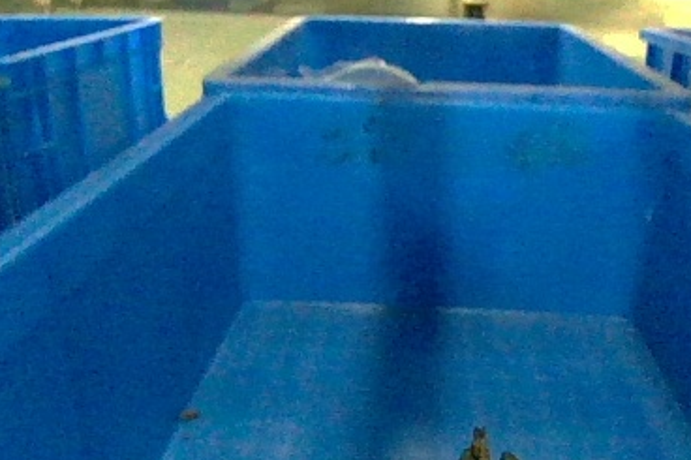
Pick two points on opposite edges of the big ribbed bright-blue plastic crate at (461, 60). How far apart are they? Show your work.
Actual size ≈ 34.6 cm
Edges: (247, 53), (641, 66)
Size in the image = √((641 - 247)² + (66 - 53)²) = 394 px
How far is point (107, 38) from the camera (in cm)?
78.1
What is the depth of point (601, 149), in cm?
51.7
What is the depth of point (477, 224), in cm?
54.3
